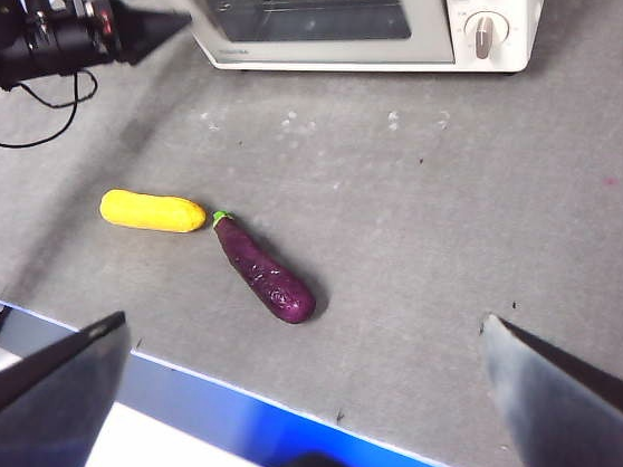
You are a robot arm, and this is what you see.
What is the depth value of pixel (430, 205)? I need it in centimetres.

approx. 46.0 cm

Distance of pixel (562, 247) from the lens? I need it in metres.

approx. 0.403 m

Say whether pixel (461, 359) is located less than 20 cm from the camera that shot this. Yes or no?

no

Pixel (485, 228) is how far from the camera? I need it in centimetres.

approx. 43.2 cm

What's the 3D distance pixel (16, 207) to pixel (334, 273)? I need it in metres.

approx. 0.456 m

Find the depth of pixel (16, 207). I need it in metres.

approx. 0.656 m

